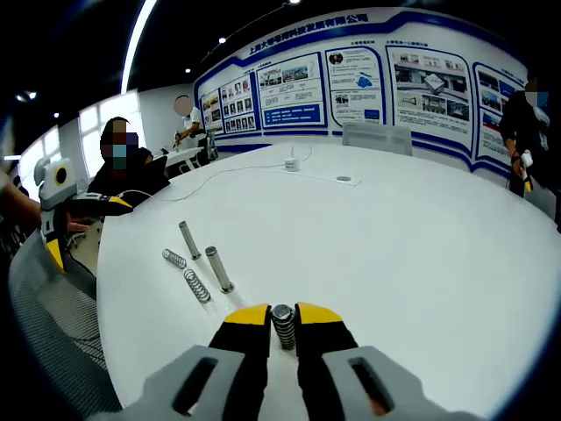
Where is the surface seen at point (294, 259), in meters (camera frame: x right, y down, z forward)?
(0.013, 0.053, 0.230)

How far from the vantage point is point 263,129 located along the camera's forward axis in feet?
9.263

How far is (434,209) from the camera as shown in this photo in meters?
0.297

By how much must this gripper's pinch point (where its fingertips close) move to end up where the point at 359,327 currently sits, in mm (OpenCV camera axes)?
(65, 39, 11)

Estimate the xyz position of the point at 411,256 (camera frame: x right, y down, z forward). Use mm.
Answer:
(172, 53, 201)

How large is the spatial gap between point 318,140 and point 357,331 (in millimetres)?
2485

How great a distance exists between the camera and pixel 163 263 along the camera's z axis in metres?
0.235

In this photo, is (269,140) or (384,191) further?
(269,140)

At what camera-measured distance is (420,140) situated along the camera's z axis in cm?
144.2

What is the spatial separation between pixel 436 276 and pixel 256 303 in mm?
217

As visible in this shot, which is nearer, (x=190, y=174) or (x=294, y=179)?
(x=294, y=179)

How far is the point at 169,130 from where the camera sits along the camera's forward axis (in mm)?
3588

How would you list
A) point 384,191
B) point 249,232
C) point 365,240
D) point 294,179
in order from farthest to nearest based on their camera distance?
point 294,179, point 384,191, point 249,232, point 365,240

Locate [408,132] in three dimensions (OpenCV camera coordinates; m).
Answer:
(0.723, -0.490, 0.813)

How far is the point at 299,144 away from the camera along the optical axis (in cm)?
110.4

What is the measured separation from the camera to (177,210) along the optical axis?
400mm

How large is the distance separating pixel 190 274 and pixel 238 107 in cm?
350.3

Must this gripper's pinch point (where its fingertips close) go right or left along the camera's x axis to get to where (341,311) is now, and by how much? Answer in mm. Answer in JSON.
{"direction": "right", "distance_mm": 52}

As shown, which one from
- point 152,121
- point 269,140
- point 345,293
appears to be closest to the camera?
point 345,293

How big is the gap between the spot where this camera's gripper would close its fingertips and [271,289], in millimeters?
69

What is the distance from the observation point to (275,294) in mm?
184

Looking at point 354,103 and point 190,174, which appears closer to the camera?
point 190,174

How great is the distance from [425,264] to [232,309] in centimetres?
24.0

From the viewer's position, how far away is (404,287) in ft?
0.536

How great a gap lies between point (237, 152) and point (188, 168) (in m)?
1.585

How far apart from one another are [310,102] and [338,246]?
7.907 feet

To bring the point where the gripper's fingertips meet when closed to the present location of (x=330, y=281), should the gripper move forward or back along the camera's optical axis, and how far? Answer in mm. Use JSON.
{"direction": "forward", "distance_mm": 65}
